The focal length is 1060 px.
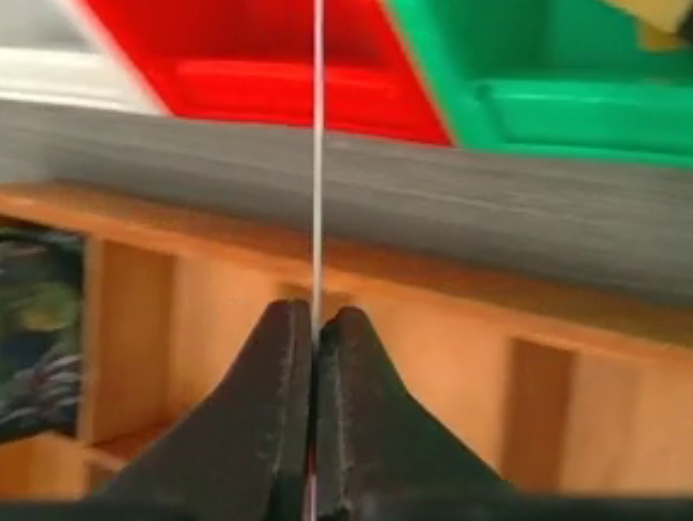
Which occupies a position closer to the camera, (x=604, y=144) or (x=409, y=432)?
(x=409, y=432)

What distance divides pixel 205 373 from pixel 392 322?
0.303 ft

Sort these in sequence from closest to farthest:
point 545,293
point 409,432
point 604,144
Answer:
point 409,432
point 604,144
point 545,293

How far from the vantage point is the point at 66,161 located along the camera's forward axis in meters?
0.460

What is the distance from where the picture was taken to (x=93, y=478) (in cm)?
40.7

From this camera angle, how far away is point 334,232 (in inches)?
14.84

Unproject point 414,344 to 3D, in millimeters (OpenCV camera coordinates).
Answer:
(23, 28, 358)

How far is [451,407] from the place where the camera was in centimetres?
35.1

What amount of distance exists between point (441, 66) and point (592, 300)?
8.3 centimetres

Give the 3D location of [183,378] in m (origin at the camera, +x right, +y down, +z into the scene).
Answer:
(-0.065, 0.046, 0.421)

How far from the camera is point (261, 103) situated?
34.3cm

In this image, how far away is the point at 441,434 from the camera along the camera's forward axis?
96 millimetres

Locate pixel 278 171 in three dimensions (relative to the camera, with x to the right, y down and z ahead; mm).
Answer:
(-25, -33, 390)

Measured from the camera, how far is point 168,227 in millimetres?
367

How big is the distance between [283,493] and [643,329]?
0.212m

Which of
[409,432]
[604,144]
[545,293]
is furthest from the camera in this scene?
[545,293]

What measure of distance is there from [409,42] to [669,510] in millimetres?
249

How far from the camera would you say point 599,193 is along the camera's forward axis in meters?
0.318

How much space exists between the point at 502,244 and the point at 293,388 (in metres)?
0.237

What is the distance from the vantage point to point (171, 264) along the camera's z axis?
41.4cm

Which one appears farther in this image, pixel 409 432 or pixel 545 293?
pixel 545 293

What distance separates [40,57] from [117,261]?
0.282 ft
